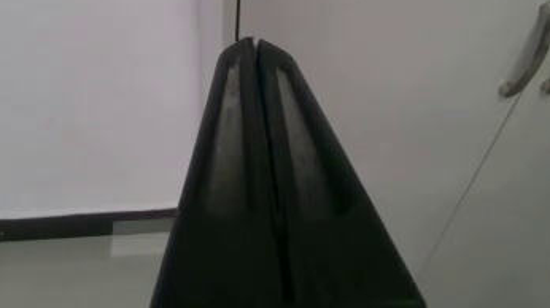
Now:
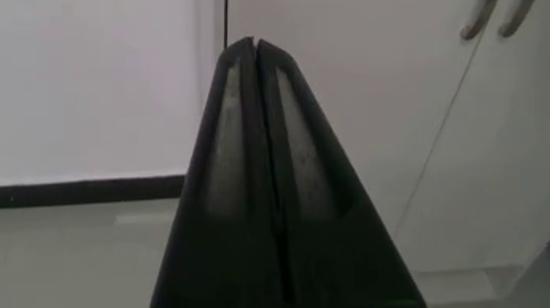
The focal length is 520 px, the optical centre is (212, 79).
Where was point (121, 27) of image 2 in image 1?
[117, 60]
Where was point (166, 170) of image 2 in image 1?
[161, 203]
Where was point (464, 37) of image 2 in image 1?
[504, 93]
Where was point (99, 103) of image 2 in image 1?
[93, 137]
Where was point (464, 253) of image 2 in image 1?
[486, 303]
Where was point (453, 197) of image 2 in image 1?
[478, 251]
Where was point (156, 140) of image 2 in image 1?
[154, 174]
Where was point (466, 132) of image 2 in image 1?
[497, 188]
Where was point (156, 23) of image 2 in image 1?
[155, 55]
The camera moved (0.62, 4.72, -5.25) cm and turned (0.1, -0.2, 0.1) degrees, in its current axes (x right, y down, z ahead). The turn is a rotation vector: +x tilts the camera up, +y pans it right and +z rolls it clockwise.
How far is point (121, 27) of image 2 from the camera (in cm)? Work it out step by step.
In image 1: (117, 60)
Lens distortion: small
With the camera's turn undone = (117, 60) rotated by (-0.1, 0.2, -0.1) degrees = (119, 61)
Disparity in y = 61 - 27 = 34 px
Pixels from centre = 61 - 79 = -18 px
Depth = (focal length · move down - pixels from centre · move ahead) / disparity = (520 · 4.72 - (-18) · (-5.25)) / 34 = (2454.4 - 94.5) / 34 = 2359.9 / 34 = 69.4 cm
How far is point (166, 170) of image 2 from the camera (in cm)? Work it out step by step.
In image 1: (161, 203)
Lens distortion: small
With the camera's turn undone = (161, 203) rotated by (-0.1, 0.2, -0.1) degrees = (163, 204)
Disparity in y = 204 - 170 = 34 px
Pixels from centre = 204 - 79 = 125 px
Depth = (focal length · move down - pixels from centre · move ahead) / disparity = (520 · 4.72 - 125 · (-5.25)) / 34 = (2454.4 - (-656.25)) / 34 = 3110.65 / 34 = 91.5 cm
